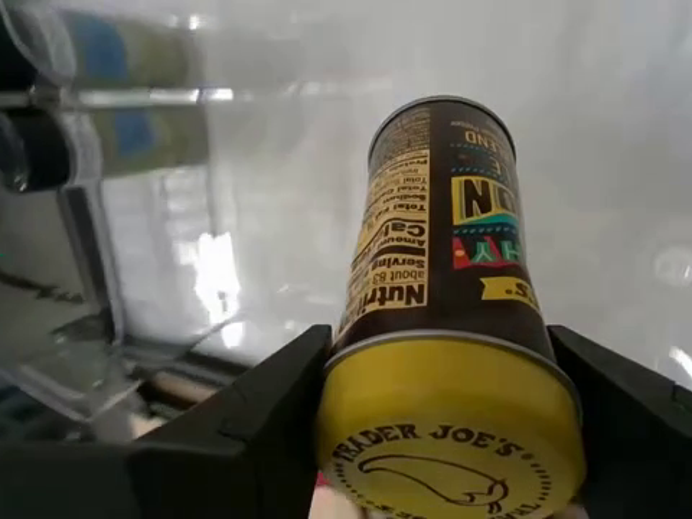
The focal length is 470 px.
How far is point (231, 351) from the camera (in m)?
0.378
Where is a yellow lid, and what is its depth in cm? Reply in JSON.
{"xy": [447, 440], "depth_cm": 7.2}
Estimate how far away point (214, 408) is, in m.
0.067
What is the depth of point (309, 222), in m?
0.296
